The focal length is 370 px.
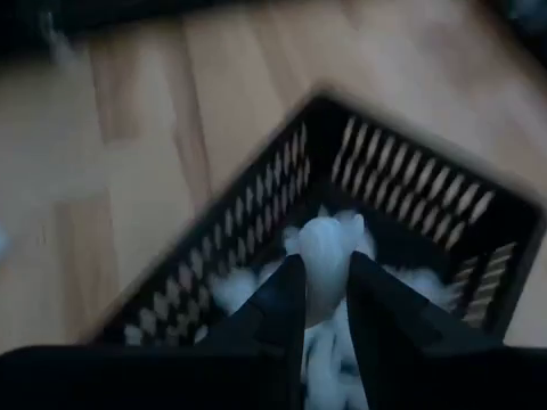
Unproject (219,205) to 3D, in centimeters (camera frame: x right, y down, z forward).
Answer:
(-2.1, 0.0, 14.7)

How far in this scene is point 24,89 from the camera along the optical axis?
24.7 centimetres

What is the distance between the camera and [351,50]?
261mm

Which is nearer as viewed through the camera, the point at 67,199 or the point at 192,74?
the point at 67,199

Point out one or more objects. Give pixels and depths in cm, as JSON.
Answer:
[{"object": "white trinket", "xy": [323, 242], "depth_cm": 11.2}]

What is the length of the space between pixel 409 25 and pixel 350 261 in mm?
242

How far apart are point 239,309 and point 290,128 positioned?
0.354 feet

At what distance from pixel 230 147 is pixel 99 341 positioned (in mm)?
131

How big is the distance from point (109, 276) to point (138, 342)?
0.204 ft

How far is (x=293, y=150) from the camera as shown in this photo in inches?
6.79

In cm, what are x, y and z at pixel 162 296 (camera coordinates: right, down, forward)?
(-4.1, 3.4, 13.8)

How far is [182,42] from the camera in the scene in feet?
0.875

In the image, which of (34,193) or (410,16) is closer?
(34,193)

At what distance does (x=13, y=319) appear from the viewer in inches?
7.00

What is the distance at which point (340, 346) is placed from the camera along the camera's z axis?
159mm

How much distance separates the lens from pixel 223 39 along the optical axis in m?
0.268

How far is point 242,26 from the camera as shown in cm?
27.4
